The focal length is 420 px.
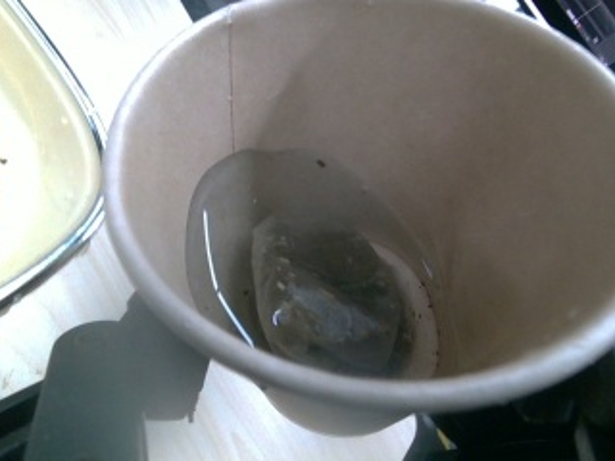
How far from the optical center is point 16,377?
0.612 feet

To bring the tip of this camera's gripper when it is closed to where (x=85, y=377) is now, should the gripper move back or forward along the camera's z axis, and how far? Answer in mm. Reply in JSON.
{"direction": "back", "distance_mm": 55}

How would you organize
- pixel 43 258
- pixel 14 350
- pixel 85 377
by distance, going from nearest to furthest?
pixel 85 377 → pixel 43 258 → pixel 14 350

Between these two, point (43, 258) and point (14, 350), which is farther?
point (14, 350)

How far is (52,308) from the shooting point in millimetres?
208

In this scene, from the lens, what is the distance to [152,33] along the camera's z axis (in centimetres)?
35.9

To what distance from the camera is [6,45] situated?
0.128 meters

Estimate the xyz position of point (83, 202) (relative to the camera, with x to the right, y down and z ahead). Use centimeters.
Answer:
(-6.1, -0.8, 11.2)

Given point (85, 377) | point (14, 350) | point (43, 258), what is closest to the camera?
point (85, 377)

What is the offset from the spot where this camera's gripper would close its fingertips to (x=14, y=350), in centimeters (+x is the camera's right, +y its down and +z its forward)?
(-14.3, 4.9, 7.7)

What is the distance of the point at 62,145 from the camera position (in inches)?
4.91

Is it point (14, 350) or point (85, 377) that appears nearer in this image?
point (85, 377)

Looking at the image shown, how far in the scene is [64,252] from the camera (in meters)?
0.101

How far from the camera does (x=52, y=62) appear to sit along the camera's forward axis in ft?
0.419

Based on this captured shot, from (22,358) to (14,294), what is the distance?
0.129 m

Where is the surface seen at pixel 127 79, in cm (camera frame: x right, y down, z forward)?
(-13.7, -11.5, 31.6)

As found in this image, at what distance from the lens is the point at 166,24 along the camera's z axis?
376 millimetres

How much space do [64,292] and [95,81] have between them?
0.529 feet

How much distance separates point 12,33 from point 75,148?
4.4 centimetres

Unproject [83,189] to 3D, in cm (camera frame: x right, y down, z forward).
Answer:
(-6.2, -1.2, 11.5)

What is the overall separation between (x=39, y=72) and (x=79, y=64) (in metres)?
0.194

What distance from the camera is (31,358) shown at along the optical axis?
7.62 inches

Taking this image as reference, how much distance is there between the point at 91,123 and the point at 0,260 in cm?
4.6

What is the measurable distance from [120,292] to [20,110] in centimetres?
12.8

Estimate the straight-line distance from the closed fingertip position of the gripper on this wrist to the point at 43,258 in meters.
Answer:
0.071
